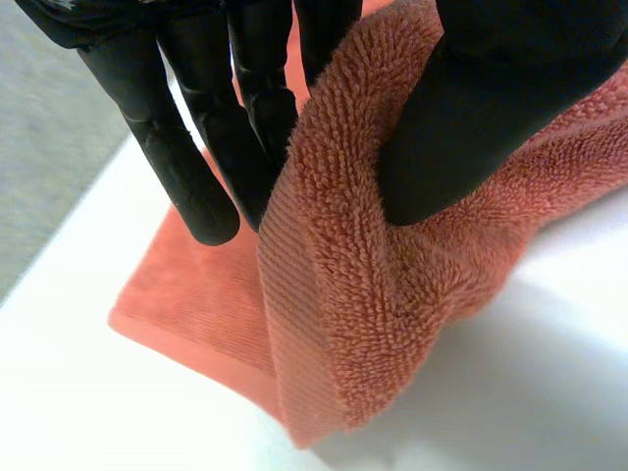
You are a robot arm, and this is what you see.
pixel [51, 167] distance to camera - 54.7 cm
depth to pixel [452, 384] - 16.6 cm
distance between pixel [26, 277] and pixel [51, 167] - 16.0 cm
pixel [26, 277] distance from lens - 54.2 cm
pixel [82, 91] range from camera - 54.7 cm
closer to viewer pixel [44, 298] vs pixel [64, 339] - pixel [64, 339]
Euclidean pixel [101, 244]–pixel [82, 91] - 25.1 cm
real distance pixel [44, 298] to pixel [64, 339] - 11.9 cm
